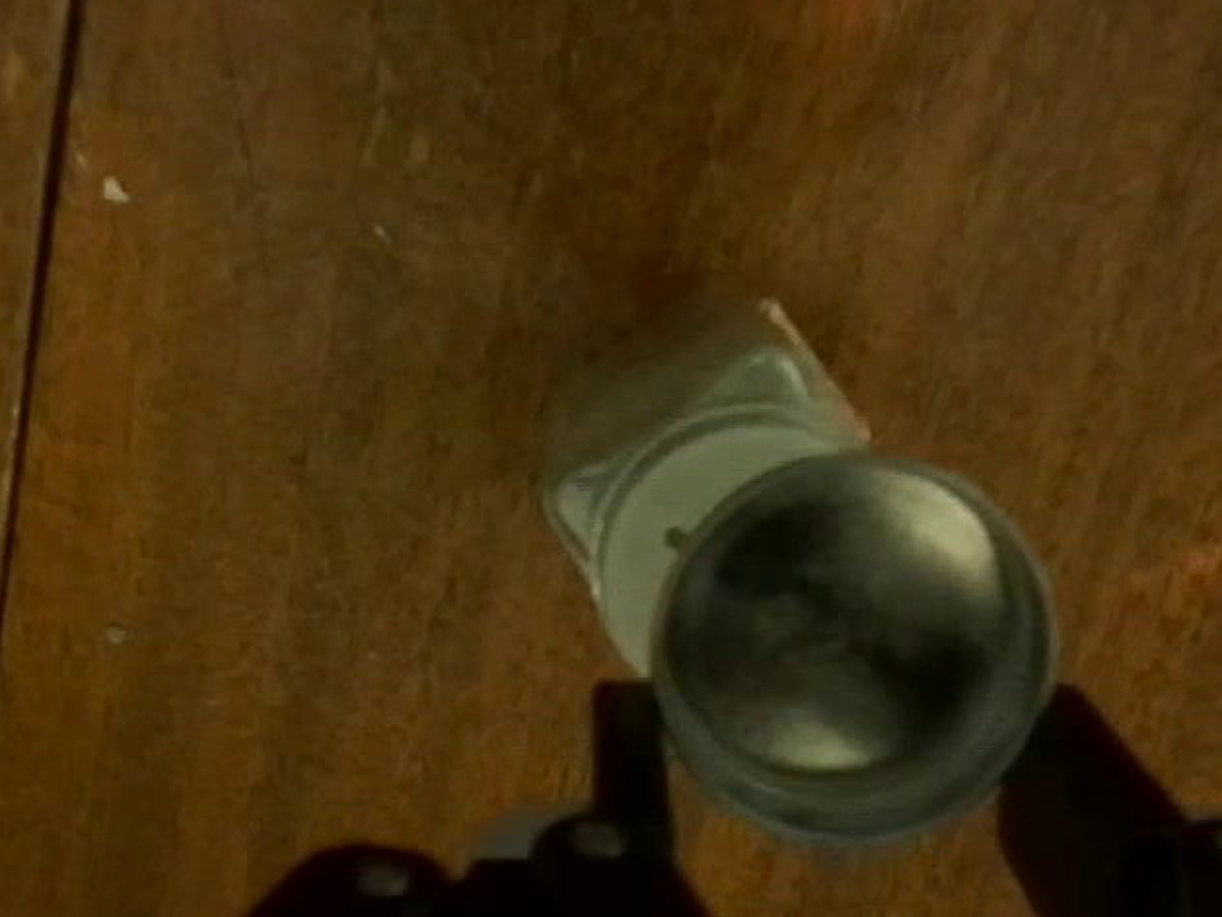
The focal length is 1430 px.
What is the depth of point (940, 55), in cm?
25.6
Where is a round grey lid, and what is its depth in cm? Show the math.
Position in the image: (857, 602)
Edges: (765, 825), (941, 471)
Size in the image = sqrt((941 - 765)^2 + (825 - 471)^2) = 395 px
Real size ≈ 4.3 cm
Depth = focal length * real size / size in the image = 1430 * 4.3 / 395 = 15.6 cm
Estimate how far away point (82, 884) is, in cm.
31.3
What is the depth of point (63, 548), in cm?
28.7
